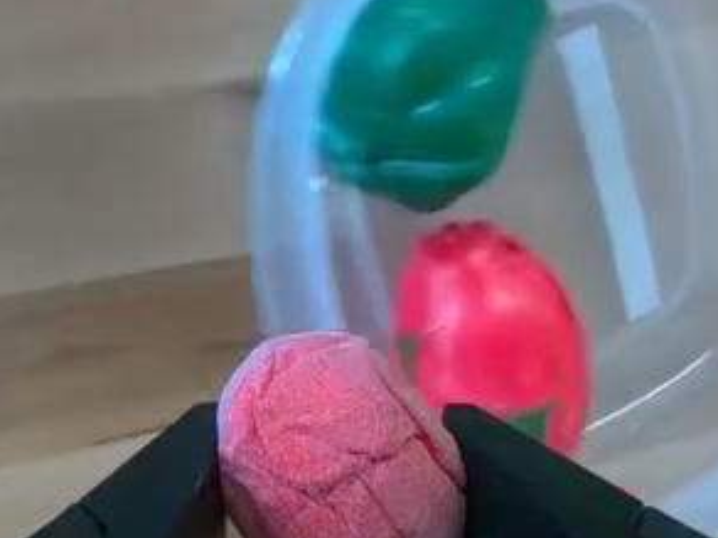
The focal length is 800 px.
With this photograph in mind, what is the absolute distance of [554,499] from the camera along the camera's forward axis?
78 millimetres

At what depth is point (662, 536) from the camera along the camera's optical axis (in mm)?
70

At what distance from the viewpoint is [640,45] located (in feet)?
0.704

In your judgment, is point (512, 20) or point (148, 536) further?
point (512, 20)

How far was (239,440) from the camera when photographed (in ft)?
0.287

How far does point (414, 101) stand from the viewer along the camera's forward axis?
0.614 feet

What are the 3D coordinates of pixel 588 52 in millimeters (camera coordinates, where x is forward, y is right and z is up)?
(209, 57, 54)

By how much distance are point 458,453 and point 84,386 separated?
120mm

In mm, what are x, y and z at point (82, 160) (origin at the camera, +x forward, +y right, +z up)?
(175, -62, 24)

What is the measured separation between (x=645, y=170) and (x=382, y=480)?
164 millimetres

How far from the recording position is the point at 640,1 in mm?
212

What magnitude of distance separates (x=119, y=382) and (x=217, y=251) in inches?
1.58

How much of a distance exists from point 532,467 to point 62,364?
5.19 inches

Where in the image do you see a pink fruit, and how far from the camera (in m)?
(340,470), 0.086 m

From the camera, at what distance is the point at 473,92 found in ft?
0.625

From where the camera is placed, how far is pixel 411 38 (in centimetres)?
18.5

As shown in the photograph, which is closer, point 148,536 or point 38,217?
point 148,536
